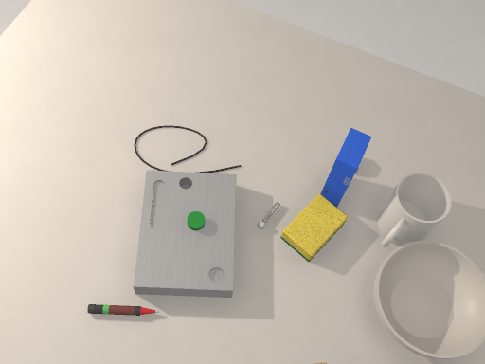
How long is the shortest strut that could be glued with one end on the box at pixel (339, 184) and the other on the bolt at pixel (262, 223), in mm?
63

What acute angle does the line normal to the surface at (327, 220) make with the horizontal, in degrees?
90

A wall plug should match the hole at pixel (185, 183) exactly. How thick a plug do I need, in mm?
20

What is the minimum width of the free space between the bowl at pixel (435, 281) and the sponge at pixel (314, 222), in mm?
84

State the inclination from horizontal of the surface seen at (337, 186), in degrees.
90

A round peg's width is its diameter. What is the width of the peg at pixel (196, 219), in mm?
26

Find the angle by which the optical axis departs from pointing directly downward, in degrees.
28

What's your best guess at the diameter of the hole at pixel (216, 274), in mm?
21

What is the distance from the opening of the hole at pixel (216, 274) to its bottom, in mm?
4

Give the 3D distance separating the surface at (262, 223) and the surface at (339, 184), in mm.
132

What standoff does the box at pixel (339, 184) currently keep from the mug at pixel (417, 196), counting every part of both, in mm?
64

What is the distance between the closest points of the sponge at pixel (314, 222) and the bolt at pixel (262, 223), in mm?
27

